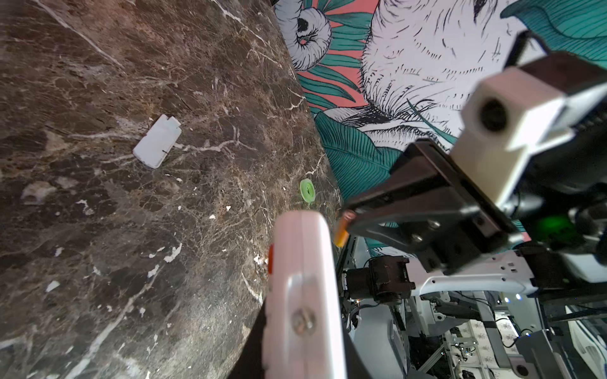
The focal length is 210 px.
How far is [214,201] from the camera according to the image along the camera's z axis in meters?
0.26

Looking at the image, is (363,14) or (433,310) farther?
(433,310)

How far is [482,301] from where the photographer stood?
26.36 inches

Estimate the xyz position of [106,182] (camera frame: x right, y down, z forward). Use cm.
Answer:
(-15.8, 0.0, 17.6)

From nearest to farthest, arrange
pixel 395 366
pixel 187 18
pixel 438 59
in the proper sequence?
pixel 187 18
pixel 438 59
pixel 395 366

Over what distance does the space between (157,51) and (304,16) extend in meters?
0.57

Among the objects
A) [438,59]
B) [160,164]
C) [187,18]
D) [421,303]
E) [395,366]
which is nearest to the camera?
[160,164]

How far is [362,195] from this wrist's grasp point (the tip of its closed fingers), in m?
0.10

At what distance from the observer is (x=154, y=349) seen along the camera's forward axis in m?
0.17

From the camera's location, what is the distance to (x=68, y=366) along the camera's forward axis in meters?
0.13

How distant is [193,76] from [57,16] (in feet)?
0.42

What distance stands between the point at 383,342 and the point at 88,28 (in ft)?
2.89

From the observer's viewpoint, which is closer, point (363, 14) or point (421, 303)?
point (363, 14)

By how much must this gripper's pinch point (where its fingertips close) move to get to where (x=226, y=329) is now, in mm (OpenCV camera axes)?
(-76, 99, 137)

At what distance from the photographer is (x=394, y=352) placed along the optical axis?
28.46 inches

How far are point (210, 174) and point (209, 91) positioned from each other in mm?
122

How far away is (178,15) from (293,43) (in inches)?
19.06

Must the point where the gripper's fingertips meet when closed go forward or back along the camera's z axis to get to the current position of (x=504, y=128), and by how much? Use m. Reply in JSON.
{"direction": "forward", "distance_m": 0.024}

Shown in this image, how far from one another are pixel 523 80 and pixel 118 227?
284mm

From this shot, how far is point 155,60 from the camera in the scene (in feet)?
0.81

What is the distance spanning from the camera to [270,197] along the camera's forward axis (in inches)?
14.44

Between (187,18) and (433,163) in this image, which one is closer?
(433,163)

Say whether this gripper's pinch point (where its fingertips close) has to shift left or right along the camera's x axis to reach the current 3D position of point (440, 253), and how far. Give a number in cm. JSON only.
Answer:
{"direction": "right", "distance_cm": 12.0}

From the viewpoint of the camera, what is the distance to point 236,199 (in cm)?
29.7

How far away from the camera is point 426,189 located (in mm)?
172

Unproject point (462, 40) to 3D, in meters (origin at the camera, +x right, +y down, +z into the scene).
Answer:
(0.424, -0.340, 0.545)

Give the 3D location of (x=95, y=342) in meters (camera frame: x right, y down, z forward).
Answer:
(-0.139, 0.104, 0.147)
